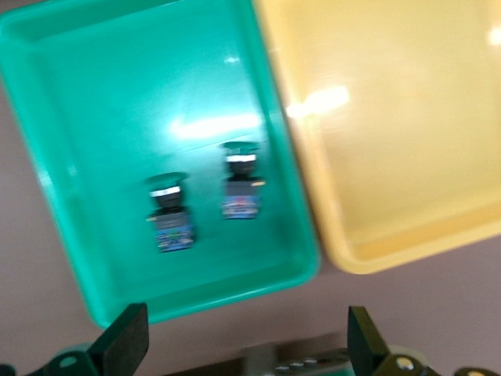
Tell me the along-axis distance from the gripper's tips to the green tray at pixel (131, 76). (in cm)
20.8cm ahead.

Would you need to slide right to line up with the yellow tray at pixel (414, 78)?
yep

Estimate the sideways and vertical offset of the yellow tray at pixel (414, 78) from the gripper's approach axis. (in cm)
Move 16.2cm right and 15.4cm up.

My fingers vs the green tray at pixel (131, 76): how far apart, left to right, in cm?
About 13.4cm left.

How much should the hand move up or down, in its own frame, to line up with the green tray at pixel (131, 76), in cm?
Go 15.5cm up.

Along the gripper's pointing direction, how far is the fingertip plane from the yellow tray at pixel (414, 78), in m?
Still 0.216m.

